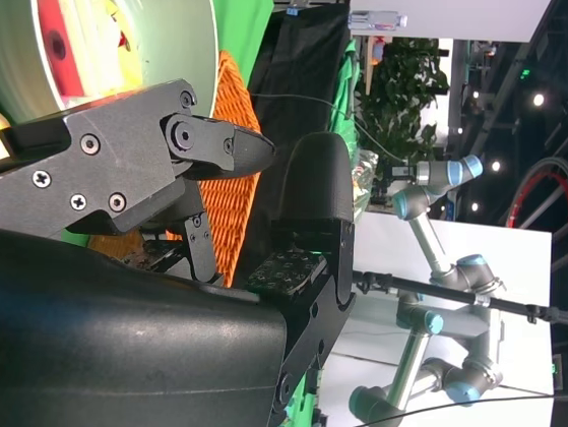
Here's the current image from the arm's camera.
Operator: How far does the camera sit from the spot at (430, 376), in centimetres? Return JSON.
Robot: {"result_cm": 139.7}
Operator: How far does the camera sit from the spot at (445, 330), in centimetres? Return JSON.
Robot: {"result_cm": 146.1}
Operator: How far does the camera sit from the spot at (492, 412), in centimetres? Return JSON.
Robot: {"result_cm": 152.4}
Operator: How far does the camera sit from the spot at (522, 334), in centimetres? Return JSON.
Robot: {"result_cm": 161.4}
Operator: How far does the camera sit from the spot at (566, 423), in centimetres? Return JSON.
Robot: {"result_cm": 320.5}
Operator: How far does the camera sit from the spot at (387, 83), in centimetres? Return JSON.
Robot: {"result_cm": 414.4}
